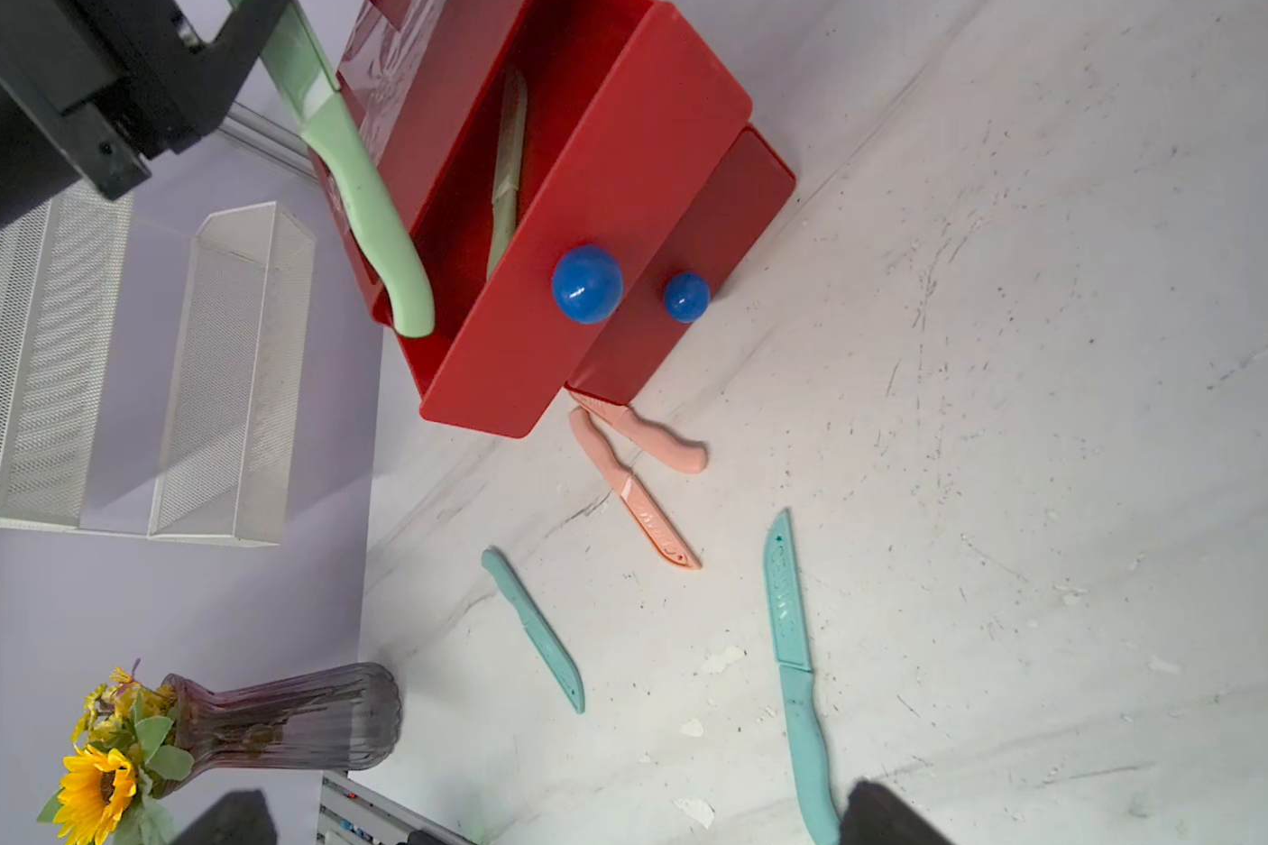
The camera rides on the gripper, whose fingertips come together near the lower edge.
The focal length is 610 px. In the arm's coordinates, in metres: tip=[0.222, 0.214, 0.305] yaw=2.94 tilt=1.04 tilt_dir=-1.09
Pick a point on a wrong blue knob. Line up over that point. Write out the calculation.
Wrong blue knob: pixel (687, 298)
Where the gripper would land: (1004, 717)
Gap right in the image ≈ -0.123 m
Gap up in the image ≈ 0.236 m
Image right, in the arm's axes = (cos(yaw), sin(yaw)) = (cos(2.94), sin(2.94)) = (-0.980, 0.200)
Image up, in the arm's axes = (-sin(yaw), cos(yaw)) = (-0.200, -0.980)
Move = gap right × image right + gap up × image up = -0.123 × (-0.980, 0.200) + 0.236 × (-0.200, -0.980) = (0.073, -0.256) m
Target = tip + move = (0.222, 0.214) + (0.073, -0.256) = (0.295, -0.042) m
Distance to move = √(0.073² + (-0.256)²) = 0.266 m
Lined up before the move (within 0.02 m)? 0.266 ≥ 0.02, so no
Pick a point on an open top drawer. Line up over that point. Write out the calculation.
Open top drawer: pixel (628, 160)
Where the gripper would land: (1004, 717)
Gap right in the image ≈ -0.053 m
Gap up in the image ≈ 0.206 m
Image right, in the arm's axes = (cos(yaw), sin(yaw)) = (cos(2.94), sin(2.94)) = (-0.980, 0.200)
Image up, in the arm's axes = (-sin(yaw), cos(yaw)) = (-0.200, -0.980)
Move = gap right × image right + gap up × image up = -0.053 × (-0.980, 0.200) + 0.206 × (-0.200, -0.980) = (0.011, -0.212) m
Target = tip + move = (0.222, 0.214) + (0.011, -0.212) = (0.233, 0.002) m
Distance to move = √(0.011² + (-0.212)²) = 0.212 m
Lined up before the move (within 0.02 m)? 0.212 ≥ 0.02, so no
